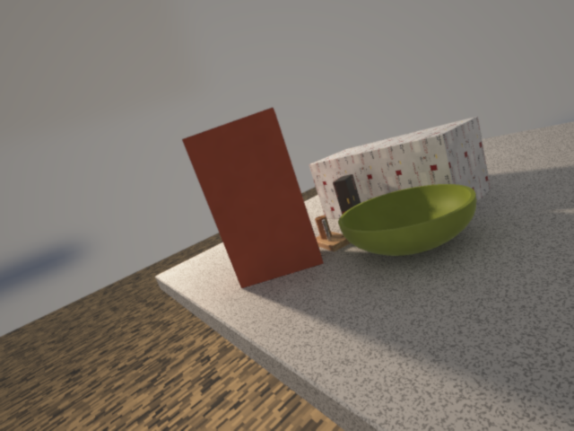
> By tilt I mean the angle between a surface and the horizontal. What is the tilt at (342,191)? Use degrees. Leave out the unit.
90
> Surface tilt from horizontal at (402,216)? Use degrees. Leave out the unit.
39
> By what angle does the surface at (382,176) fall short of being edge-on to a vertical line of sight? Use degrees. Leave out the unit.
0
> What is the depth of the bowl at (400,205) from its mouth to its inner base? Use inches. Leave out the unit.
2
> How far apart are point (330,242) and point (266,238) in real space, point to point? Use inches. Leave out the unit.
4
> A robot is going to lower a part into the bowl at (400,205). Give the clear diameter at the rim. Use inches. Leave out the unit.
6
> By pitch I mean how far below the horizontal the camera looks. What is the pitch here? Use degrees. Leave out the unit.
13
